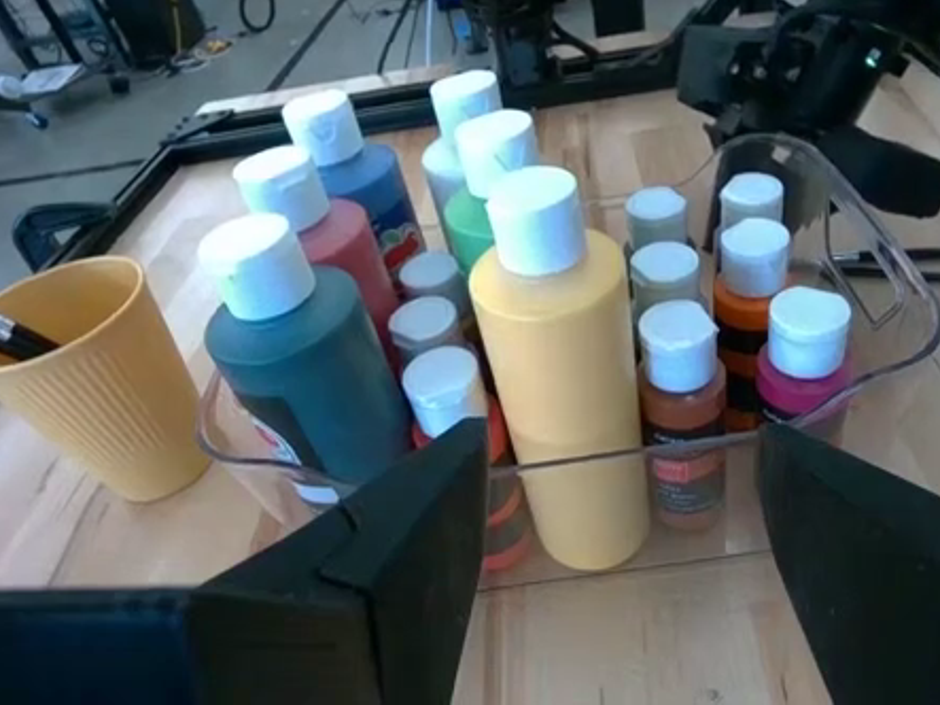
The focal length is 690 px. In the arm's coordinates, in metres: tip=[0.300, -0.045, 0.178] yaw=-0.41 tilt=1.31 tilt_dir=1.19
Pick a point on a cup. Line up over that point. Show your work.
Cup: at (105, 393)
Going straight down, the gripper lands: below the picture
Gap right in the picture ~ -0.226 m
Gap up in the picture ~ 0.154 m
Picture right, in the arm's axes = (cos(yaw), sin(yaw)) = (cos(-0.41), sin(-0.41)) = (0.917, -0.399)
Picture up, in the arm's axes = (-sin(yaw), cos(yaw)) = (0.399, 0.917)
Move = gap right * picture right + gap up * picture up = -0.226 * (0.917, -0.399) + 0.154 * (0.399, 0.917) = (-0.146, 0.231) m
Goal = tip + move = (0.300, -0.045) + (-0.146, 0.231) = (0.154, 0.186) m
Length of the move = sqrt((-0.146)**2 + 0.231**2) = 0.273 m
Lined up before the move (within 0.02 m)? 0.273 >= 0.02, so no
